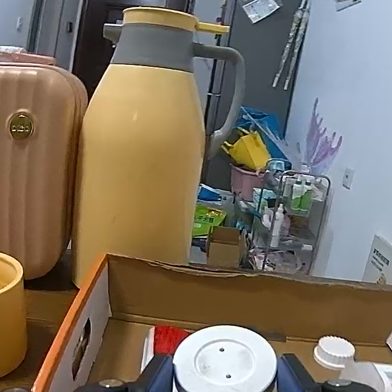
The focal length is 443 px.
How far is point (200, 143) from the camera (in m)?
0.46
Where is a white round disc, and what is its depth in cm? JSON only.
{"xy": [226, 370], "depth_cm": 15.0}
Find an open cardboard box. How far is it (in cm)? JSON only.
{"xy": [259, 294], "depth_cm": 43.2}
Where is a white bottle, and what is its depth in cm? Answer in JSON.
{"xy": [383, 376], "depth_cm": 28.9}
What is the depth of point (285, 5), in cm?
265.7
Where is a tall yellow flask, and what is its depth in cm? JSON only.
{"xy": [140, 158], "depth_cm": 42.4}
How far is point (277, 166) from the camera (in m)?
2.34
